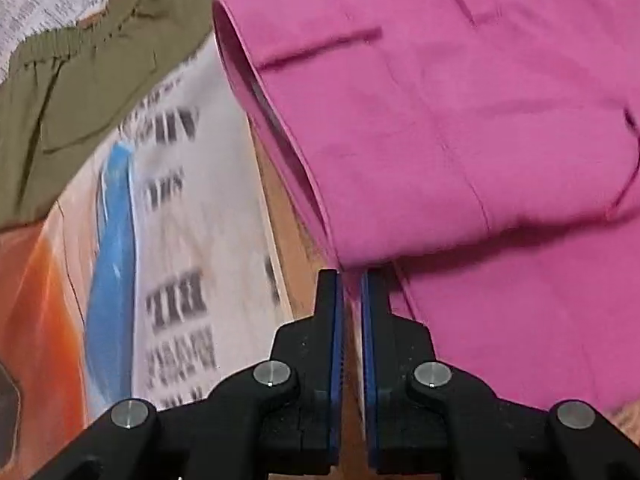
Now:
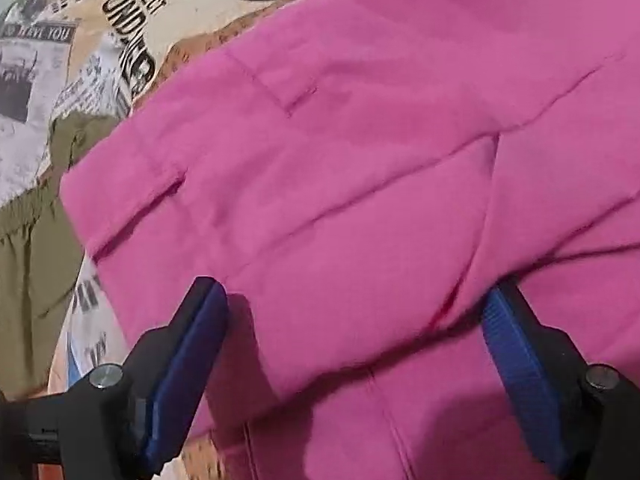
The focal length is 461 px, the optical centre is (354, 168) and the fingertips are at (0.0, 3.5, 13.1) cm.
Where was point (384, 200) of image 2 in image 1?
[562, 116]
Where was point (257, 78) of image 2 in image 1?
out of view
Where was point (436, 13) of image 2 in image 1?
[577, 7]
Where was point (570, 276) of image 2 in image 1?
out of view
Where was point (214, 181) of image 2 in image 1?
[411, 46]
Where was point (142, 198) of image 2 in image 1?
[340, 30]
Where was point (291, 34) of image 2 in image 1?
out of view
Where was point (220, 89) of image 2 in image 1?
out of view
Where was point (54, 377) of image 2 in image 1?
[56, 215]
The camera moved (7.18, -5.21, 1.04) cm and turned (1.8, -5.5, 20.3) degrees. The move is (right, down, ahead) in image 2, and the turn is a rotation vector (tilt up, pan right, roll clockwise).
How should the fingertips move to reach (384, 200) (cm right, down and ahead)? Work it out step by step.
Same point in image 1: (562, 116)
Lens distortion: too large to triangulate
Depth ≈ 13.8 cm
Right of the camera = (x - centre x) × depth / focal length = (384 - 354) × 13.8 / 461 = 0.9 cm
Down from the camera = (y - centre y) × depth / focal length = (200 - 168) × 13.8 / 461 = 1.0 cm
Offset = (right, down, depth) - fingertips = (0.9, 1.0, 13.8) - (0.0, 3.5, 13.1) = (0.9, -2.5, 0.7) cm
Is that point where the fingertips would close? no
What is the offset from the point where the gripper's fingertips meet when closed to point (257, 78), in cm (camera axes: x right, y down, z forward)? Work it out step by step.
Same point in image 1: out of view, so can't triangulate
Depth ≈ 18.1 cm
Right of the camera = (x - centre x) × depth / focal length = (257 - 354) × 18.1 / 461 = -3.8 cm
Down from the camera = (y - centre y) × depth / focal length = (78 - 168) × 18.1 / 461 = -3.5 cm
Offset = (right, down, depth) - fingertips = (-3.8, -3.5, 18.1) - (0.0, 3.5, 13.1) = (-3.8, -7.0, 5.0) cm
Is that point where the fingertips would close? no
